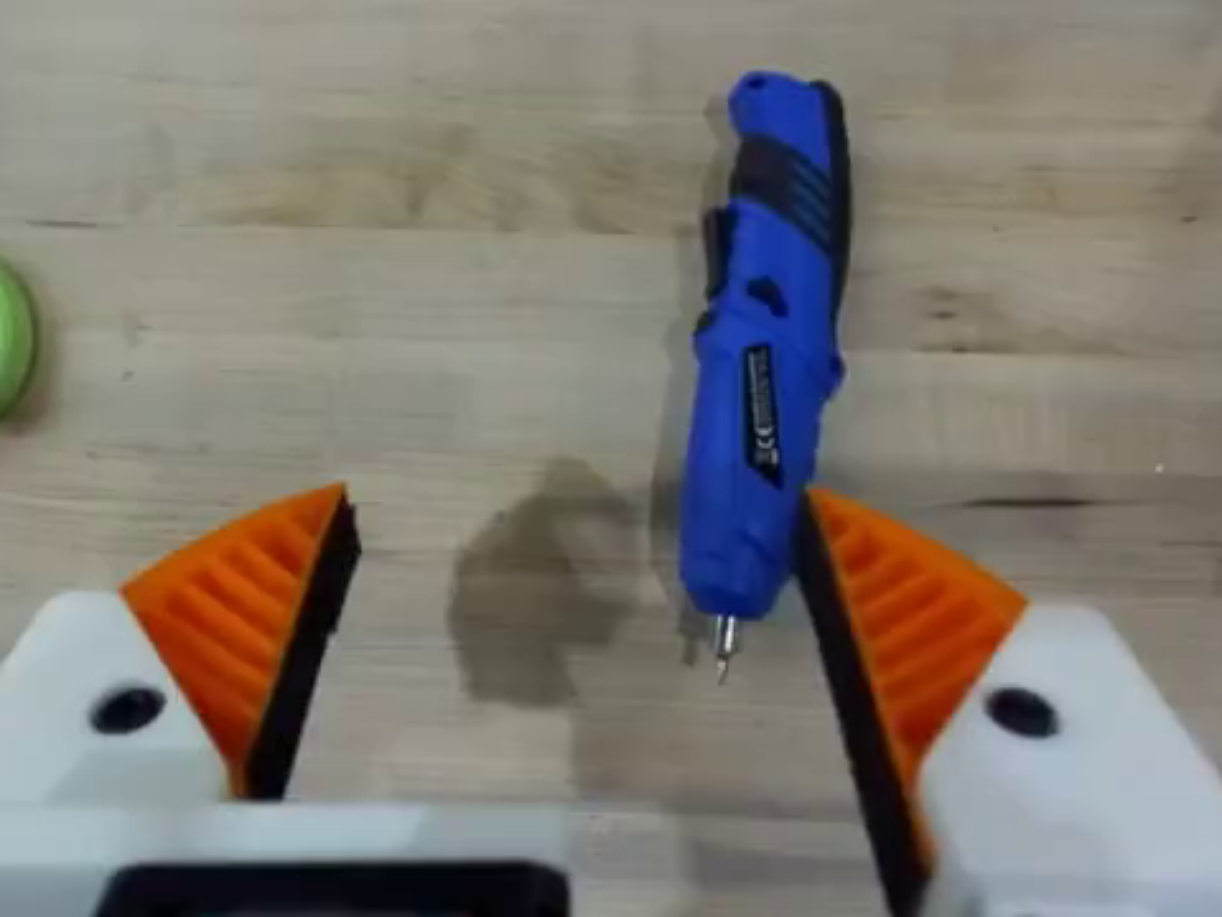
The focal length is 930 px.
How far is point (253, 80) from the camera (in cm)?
39.6
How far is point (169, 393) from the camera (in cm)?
38.2
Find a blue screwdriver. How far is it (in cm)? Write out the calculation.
Position in the image: (780, 230)
Endpoints: (748, 619), (789, 78)
Size in the image = sqrt((789 - 748)^2 + (619 - 78)^2) = 543 px
Physical size ≈ 20.1 cm
Depth = focal length * physical size / size in the image = 930 * 20.1 / 543 = 34.4 cm
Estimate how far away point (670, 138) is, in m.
0.385
